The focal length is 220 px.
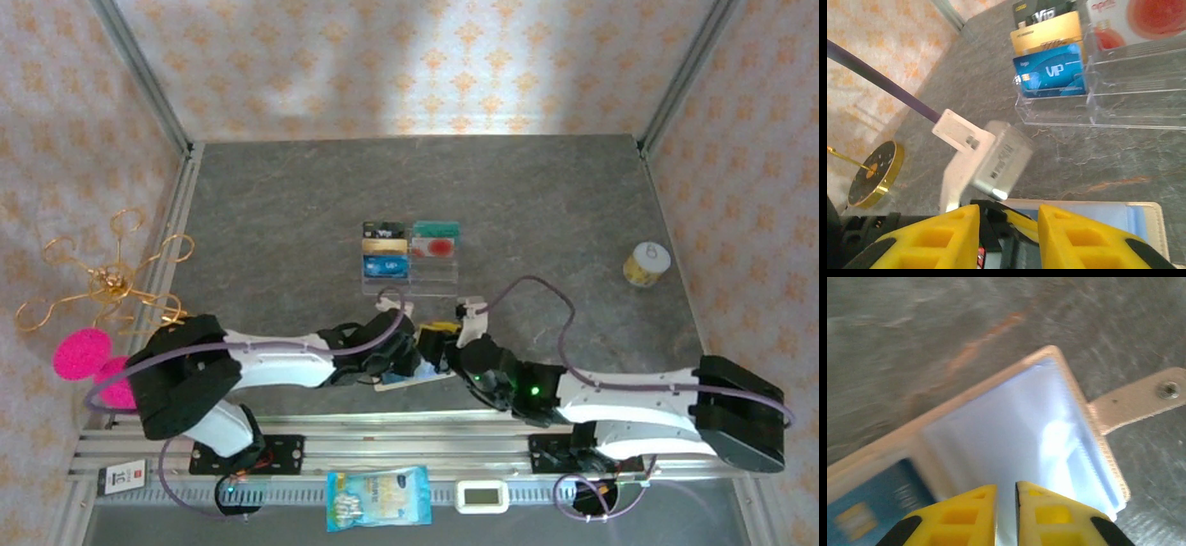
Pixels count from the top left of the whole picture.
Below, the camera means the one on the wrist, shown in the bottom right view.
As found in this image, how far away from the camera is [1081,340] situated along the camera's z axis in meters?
0.135

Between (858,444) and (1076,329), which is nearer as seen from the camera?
(858,444)

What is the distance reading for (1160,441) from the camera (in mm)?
156

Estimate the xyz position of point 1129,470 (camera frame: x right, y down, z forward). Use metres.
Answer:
(0.082, 0.038, 0.142)

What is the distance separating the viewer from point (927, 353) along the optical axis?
100 millimetres

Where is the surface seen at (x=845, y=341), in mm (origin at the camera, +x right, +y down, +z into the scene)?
(-64, -28, 88)

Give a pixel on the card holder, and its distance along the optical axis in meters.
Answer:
(1011, 428), 0.106 meters

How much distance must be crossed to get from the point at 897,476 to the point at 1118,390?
0.436ft

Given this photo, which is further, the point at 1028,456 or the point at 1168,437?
the point at 1168,437

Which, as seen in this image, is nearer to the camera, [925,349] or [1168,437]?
[925,349]

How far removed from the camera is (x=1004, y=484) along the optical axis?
0.334ft

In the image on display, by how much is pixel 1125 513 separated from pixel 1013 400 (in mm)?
105

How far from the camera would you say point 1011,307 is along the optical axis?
0.118m

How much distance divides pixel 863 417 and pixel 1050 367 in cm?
9.1

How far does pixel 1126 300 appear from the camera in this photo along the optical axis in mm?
154

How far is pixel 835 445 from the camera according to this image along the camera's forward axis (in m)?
0.084

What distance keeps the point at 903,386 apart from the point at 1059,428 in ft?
0.256

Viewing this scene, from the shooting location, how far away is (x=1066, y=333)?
0.431 feet
